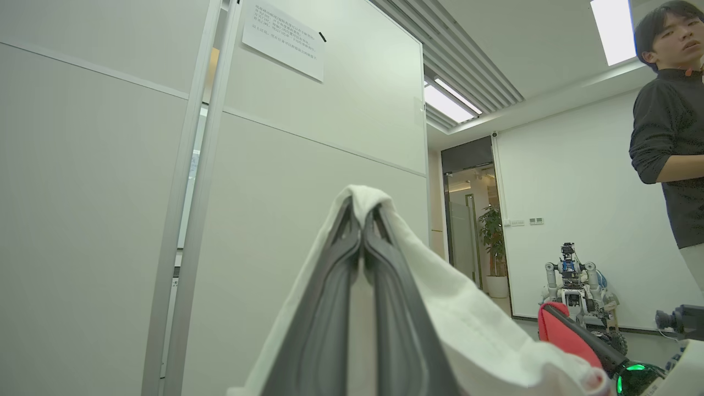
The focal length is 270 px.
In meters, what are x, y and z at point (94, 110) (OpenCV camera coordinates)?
(-0.549, -0.171, 0.550)

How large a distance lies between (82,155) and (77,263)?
219 mm

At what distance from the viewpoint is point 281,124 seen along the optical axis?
2.714 ft

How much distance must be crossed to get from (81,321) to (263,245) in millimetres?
395

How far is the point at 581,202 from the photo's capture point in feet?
9.665

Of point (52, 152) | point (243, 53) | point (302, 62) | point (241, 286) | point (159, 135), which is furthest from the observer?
point (302, 62)

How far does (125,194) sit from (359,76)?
2.867ft

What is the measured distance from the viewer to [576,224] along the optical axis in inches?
115.74

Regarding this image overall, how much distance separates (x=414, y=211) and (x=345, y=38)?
0.769 meters

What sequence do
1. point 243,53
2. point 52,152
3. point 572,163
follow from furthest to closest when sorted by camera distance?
point 572,163 → point 243,53 → point 52,152

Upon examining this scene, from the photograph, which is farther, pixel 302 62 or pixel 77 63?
pixel 302 62

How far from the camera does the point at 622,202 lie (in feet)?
8.704

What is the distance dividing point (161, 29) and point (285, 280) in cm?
74.4

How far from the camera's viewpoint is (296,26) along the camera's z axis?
0.913 meters

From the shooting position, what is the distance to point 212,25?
2.408 ft

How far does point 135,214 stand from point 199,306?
0.856ft

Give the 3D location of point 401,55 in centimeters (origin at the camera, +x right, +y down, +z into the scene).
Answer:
(24.5, -65.2, 129.3)

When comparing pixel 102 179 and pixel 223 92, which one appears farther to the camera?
pixel 223 92

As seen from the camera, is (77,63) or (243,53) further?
(243,53)

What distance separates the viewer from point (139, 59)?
619mm

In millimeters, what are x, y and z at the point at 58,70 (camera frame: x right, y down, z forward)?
(-604, -248, 515)

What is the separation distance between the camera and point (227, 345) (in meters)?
0.661

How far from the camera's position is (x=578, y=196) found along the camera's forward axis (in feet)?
9.753
